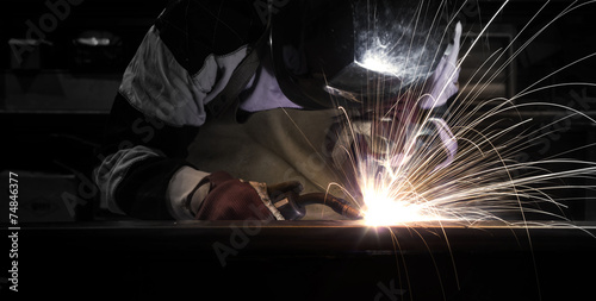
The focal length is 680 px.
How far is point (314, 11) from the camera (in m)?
1.21
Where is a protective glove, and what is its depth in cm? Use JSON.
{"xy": [238, 199], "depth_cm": 107.6}
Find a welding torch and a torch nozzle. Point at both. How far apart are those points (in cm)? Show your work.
Welding torch: pixel (300, 201), depth ≈ 108.1 cm
Torch nozzle: pixel (330, 204), depth ≈ 109.3 cm
Difference across the image ≈ 4.8 cm
Depth difference = 109.3 − 108.1 = 1.2 cm
Straight-line distance = √(difference across the image² + depth difference²) = √(4.8² + 1.2²) = 4.9 cm
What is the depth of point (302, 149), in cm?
157.0
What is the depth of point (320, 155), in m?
1.57
